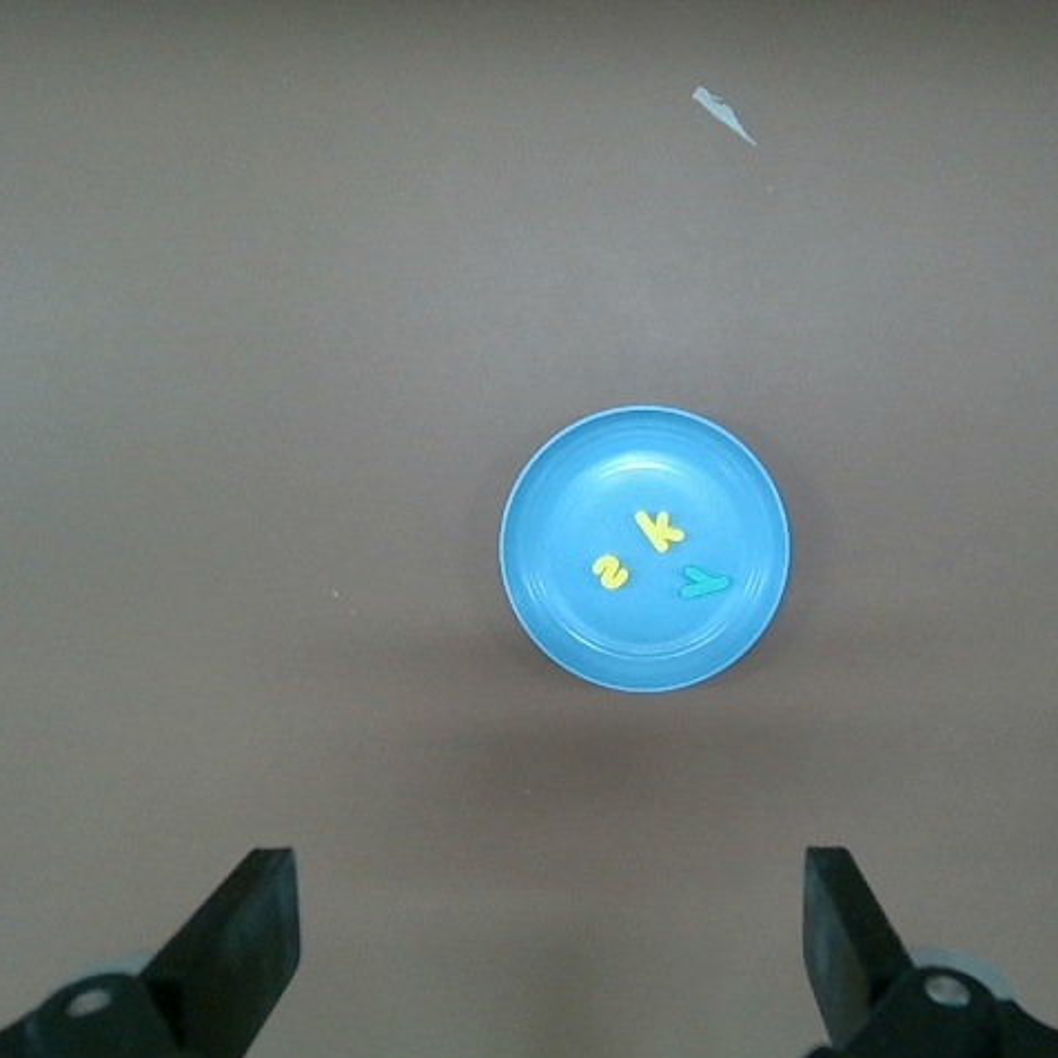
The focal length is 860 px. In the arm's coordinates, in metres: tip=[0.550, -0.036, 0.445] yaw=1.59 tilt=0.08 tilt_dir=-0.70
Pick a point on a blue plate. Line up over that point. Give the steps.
Blue plate: at (642, 544)
Going straight down, the gripper lands at: (625, 538)
Gap right in the picture ≈ 0.012 m
Gap up in the picture ≈ -0.004 m
Picture right, in the arm's axes = (cos(yaw), sin(yaw)) = (cos(1.59), sin(1.59)) = (-0.019, 1.000)
Picture up, in the arm's axes = (-sin(yaw), cos(yaw)) = (-1.000, -0.019)
Move = gap right × picture right + gap up × picture up = 0.012 × (-0.019, 1.000) + (-0.004) × (-1.000, -0.019) = (0.004, 0.012) m
Target = tip + move = (0.550, -0.036) + (0.004, 0.012) = (0.554, -0.024) m
Distance to move = √(0.004² + 0.012²) = 0.013 m
Already lined up (within 0.02 m)? 0.013 < 0.02, so yes
